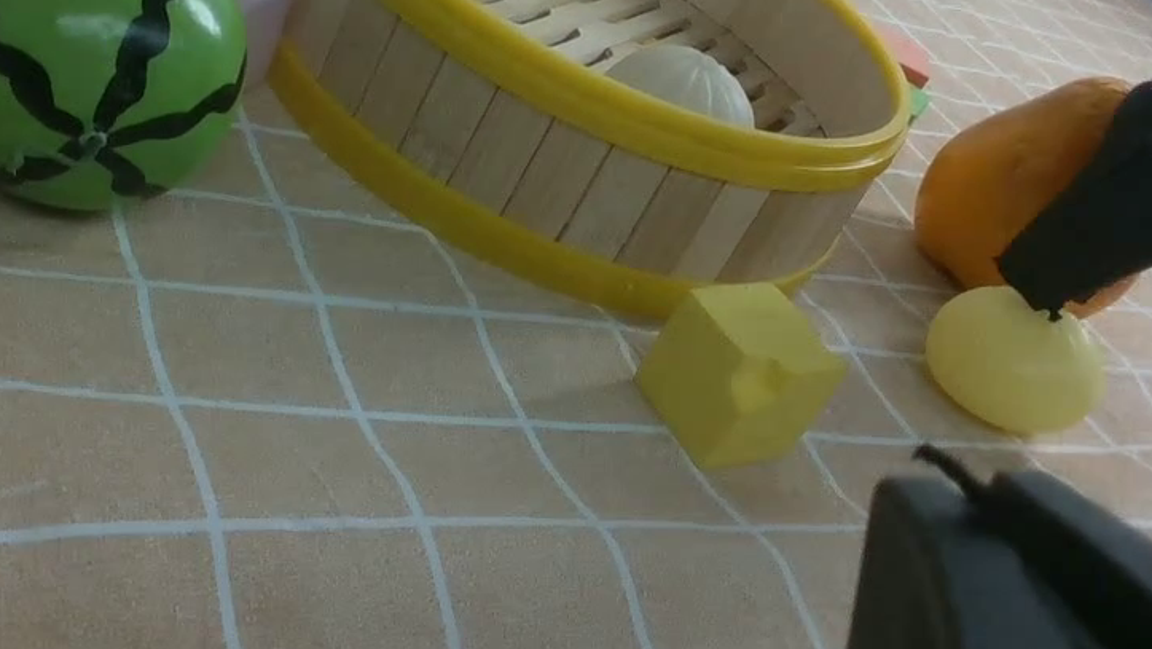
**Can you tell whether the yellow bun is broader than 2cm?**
yep

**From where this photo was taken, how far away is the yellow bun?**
~44.5cm

